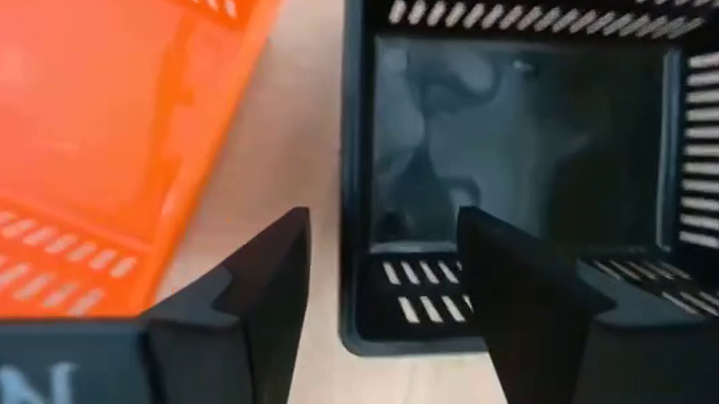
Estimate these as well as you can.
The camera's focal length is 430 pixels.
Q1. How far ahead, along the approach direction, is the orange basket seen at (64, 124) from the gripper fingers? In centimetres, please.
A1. 5.2 cm along the approach axis.

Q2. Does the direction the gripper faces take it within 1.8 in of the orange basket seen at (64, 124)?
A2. no

